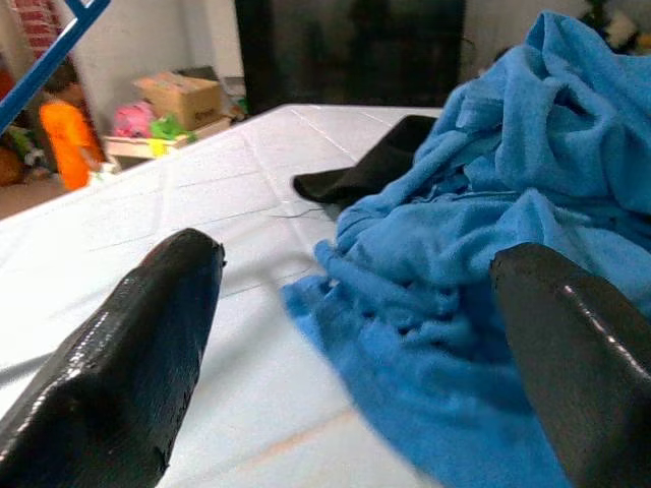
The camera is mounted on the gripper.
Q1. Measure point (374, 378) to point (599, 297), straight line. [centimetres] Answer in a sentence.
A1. The distance is about 12.6 centimeters.

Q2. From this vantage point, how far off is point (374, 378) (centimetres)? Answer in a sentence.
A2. That's 18.2 centimeters.

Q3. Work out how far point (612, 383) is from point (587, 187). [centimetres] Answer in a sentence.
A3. The distance is about 15.2 centimeters.

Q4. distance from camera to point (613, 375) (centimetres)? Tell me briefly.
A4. Approximately 6.1 centimeters.

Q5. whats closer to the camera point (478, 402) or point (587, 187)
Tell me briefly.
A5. Point (478, 402), by the look of it.

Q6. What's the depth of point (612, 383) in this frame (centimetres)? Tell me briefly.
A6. Close to 6.2 centimeters.

